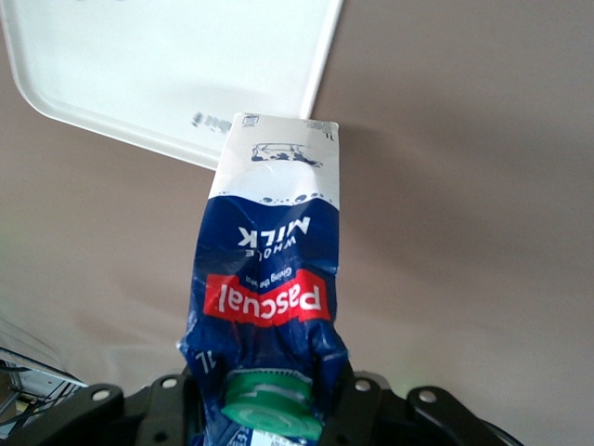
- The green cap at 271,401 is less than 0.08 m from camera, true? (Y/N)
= N
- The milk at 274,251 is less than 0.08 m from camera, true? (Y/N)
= N
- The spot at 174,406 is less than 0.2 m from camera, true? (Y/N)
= Y
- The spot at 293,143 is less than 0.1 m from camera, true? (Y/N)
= N
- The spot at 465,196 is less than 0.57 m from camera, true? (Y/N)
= Y
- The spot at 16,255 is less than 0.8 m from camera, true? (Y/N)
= Y
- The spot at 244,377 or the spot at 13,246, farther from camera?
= spot at 13,246
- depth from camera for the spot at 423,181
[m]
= 0.370
